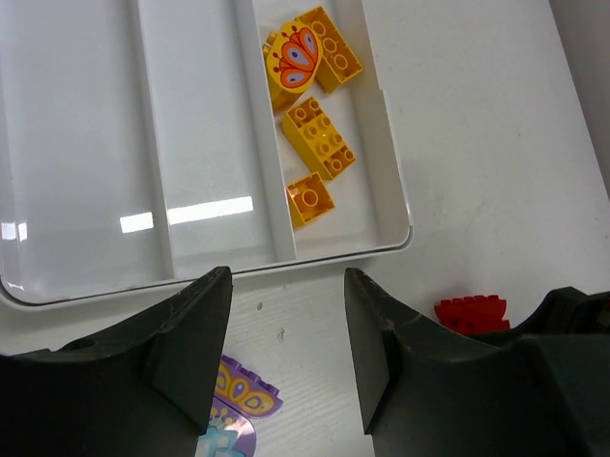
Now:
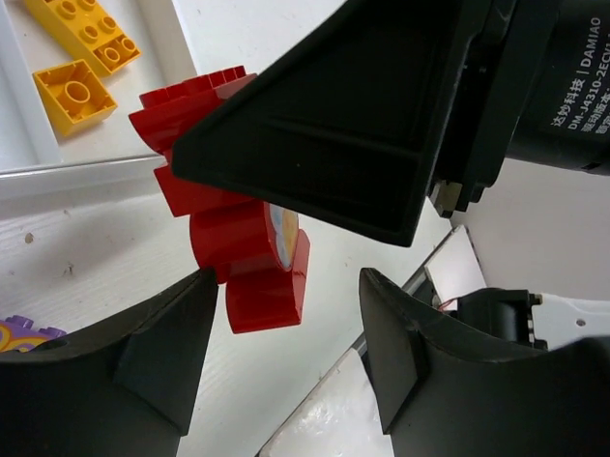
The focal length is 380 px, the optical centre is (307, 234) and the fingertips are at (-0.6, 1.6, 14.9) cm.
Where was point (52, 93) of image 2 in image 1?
[294, 200]
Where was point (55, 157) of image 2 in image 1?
[291, 255]
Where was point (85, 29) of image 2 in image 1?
[321, 146]
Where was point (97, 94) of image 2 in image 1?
[322, 199]
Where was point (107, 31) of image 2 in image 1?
[335, 145]
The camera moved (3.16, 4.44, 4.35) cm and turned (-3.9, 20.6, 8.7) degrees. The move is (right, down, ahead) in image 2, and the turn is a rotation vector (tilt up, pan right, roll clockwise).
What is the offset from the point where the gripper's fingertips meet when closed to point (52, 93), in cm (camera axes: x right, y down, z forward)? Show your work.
Match in image 1: (294, 200)
Lens distortion: small
Without the rotation = (294, 200) rotated by (3.9, -20.6, -8.7) degrees = (141, 183)
Disparity in y = 183 - 93 = 90 px
Pixels from centre = 183 - 234 = -51 px
Depth = (focal length * move down - pixels from centre * move ahead) / disparity = (380 * 4.44 - (-51) * 4.35) / 90 = (1687.2 - (-221.85)) / 90 = 1909.05 / 90 = 21.2 cm
Right of the camera ~ -14.4 cm
Down from the camera ~ -8.0 cm
From the fingertips = (right, down, depth) - fingertips = (-14.4, -8.0, 21.2) - (-0.6, 1.6, 14.9) = (-13.8, -9.6, 6.3) cm
Between the fingers? no
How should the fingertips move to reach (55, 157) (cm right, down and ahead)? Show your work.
Match in image 1: (291, 255)
Lens distortion: small
Without the rotation = (291, 255) rotated by (3.9, -20.6, -8.7) degrees = (148, 243)
Disparity in x = 148 - 55 = 93 px
Pixels from centre = 148 - 307 = -159 px
Depth = (focal length * move right - pixels from centre * move ahead) / disparity = (380 * 3.16 - (-159) * 4.35) / 93 = (1200.8 - (-691.65)) / 93 = 1892.45 / 93 = 20.3 cm
Right of the camera ~ -13.7 cm
Down from the camera ~ -4.2 cm
From the fingertips = (right, down, depth) - fingertips = (-13.7, -4.2, 20.3) - (-0.6, 1.6, 14.9) = (-13.1, -5.8, 5.4) cm
Between the fingers? no
